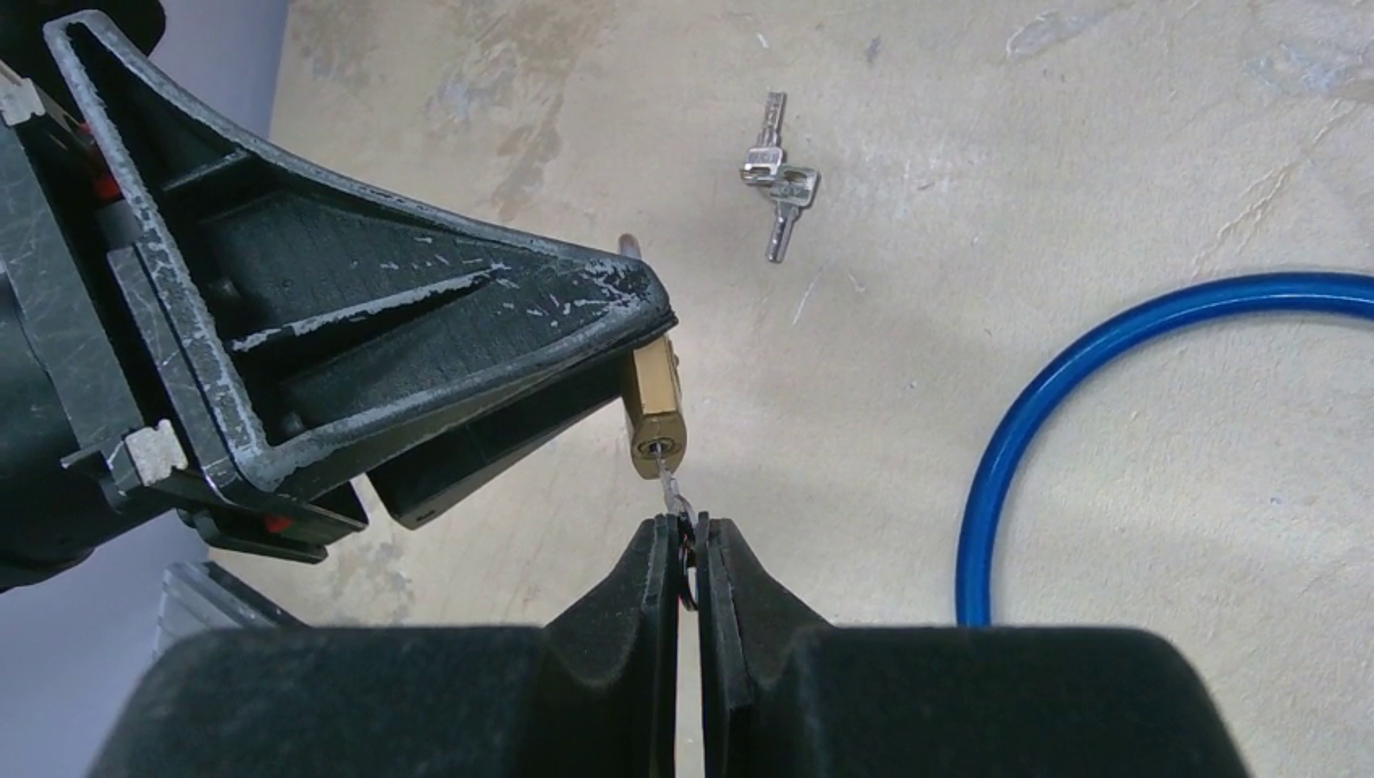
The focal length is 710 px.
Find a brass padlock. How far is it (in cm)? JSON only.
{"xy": [650, 389], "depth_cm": 14.6}
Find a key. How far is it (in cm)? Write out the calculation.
Position in the image: (765, 158)
Endpoints: (755, 184), (785, 102)
Span in pixels = √((785 − 755)² + (184 − 102)²) = 87 px
Real span ≈ 3.8 cm
Distance = focal length × real span ÷ span in pixels = 710 × 3.8 ÷ 87 = 31.0 cm
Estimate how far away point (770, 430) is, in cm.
30.2
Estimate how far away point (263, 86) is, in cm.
54.4
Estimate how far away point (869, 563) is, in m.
0.277
